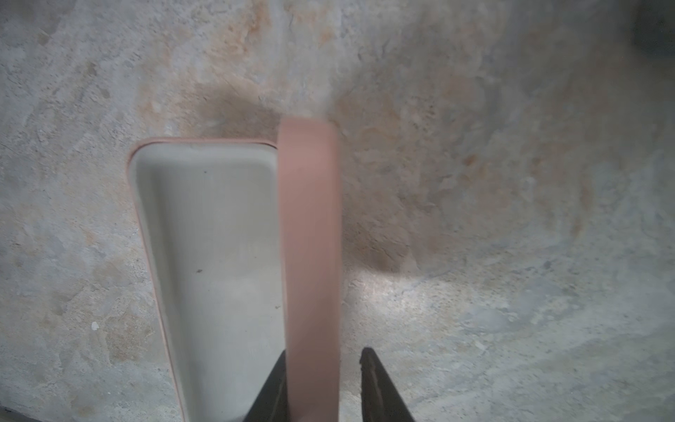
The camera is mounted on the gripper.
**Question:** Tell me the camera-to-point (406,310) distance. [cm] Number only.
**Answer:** 13.4

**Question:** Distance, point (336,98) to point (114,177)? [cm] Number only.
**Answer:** 15.6

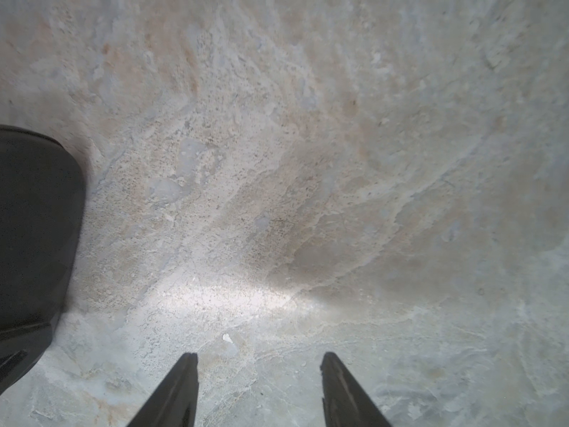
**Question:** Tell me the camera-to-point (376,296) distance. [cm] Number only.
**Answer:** 13.6

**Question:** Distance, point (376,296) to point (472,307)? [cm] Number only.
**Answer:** 4.6

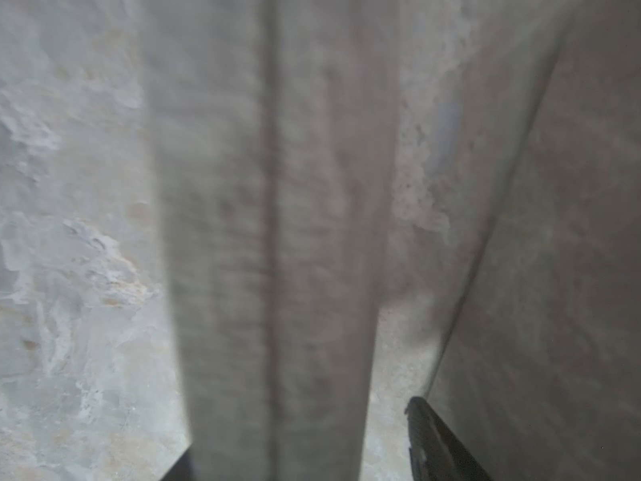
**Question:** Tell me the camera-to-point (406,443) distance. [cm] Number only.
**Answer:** 12.3

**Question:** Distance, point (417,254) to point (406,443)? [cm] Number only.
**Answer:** 8.8

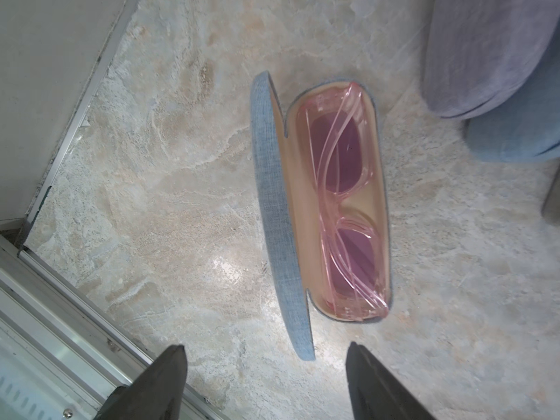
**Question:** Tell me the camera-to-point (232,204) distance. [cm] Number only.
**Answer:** 19.3

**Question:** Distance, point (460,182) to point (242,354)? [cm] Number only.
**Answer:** 22.0

